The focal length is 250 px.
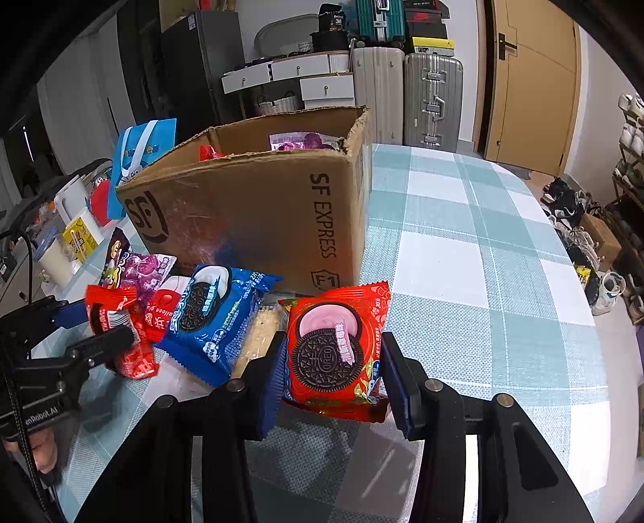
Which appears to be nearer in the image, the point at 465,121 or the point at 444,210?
the point at 444,210

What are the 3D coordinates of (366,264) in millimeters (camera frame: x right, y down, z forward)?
(29, -12, 220)

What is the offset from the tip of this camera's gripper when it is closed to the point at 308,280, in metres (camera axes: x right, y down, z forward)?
(-0.019, -0.035, 0.047)

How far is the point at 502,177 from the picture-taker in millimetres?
344

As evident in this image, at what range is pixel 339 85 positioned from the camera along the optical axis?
1.541 metres

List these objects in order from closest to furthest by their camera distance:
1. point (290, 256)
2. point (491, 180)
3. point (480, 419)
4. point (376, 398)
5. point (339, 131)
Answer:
point (480, 419), point (376, 398), point (290, 256), point (339, 131), point (491, 180)

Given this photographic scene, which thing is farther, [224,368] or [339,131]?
[339,131]

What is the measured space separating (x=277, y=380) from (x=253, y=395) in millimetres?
18

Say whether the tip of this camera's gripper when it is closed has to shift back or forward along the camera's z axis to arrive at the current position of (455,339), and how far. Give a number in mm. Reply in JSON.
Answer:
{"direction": "forward", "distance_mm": 32}

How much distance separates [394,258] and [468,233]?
0.321ft

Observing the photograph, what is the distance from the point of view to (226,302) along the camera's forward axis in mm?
142

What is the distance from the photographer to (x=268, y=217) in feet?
0.457

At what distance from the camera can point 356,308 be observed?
0.127 meters

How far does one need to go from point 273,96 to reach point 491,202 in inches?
106.39

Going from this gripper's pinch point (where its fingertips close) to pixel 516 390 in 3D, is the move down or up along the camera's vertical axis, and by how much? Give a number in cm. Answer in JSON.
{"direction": "down", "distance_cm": 4.2}

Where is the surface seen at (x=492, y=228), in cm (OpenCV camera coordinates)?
(18.6, -5.9, 24.5)

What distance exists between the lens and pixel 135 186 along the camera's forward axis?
141 mm

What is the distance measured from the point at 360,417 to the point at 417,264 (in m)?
0.151

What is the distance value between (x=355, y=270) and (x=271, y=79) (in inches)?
88.21

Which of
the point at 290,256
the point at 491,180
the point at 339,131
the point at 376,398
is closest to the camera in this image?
the point at 376,398

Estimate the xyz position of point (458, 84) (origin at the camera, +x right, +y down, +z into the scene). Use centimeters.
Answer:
(96.9, -151.2, 129.9)

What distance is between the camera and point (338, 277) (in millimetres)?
166

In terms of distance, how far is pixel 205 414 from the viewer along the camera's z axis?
2.42 inches

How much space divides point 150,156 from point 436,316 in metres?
0.714

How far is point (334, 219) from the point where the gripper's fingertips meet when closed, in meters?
0.068

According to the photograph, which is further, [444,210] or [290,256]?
[444,210]

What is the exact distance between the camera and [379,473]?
0.351ft
